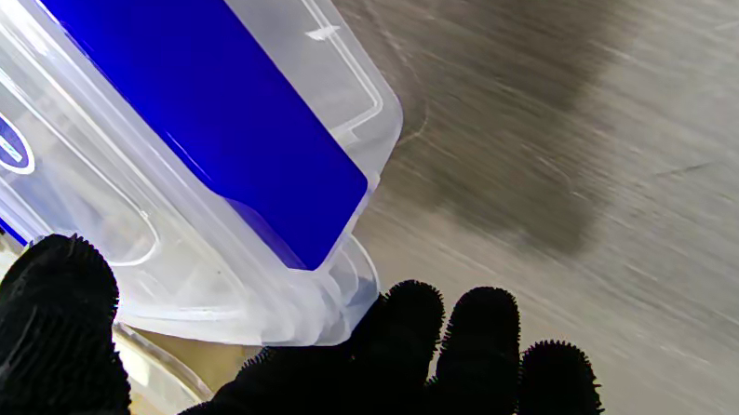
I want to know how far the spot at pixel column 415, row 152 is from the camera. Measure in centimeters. Estimated at 16.6 centimeters.
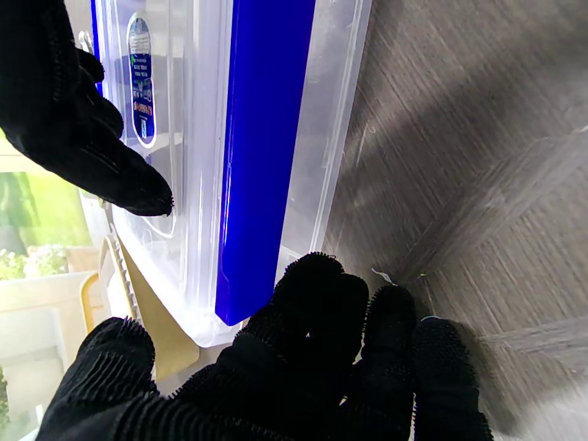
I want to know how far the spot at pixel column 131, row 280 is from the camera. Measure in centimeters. Estimated at 30.4 centimeters.
